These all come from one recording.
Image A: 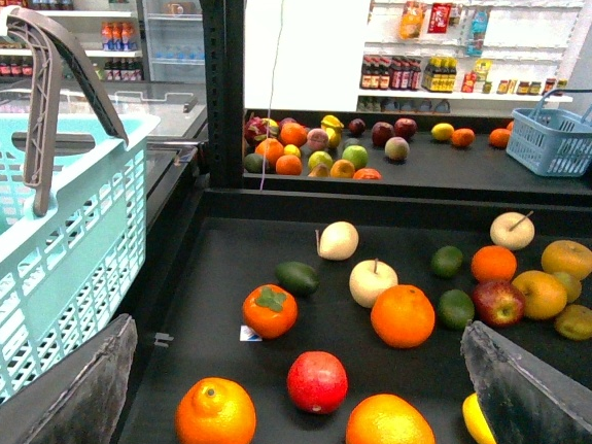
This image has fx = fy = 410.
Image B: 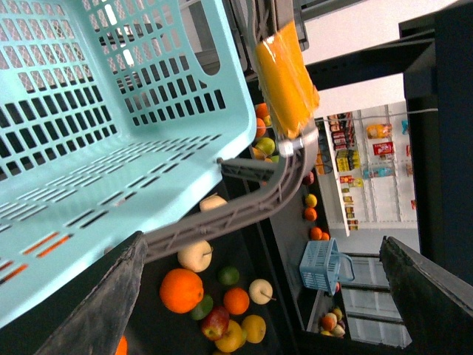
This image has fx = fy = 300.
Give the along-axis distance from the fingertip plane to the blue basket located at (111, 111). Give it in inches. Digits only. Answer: 12.8
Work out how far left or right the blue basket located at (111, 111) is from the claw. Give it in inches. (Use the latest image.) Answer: 7.1 to the left
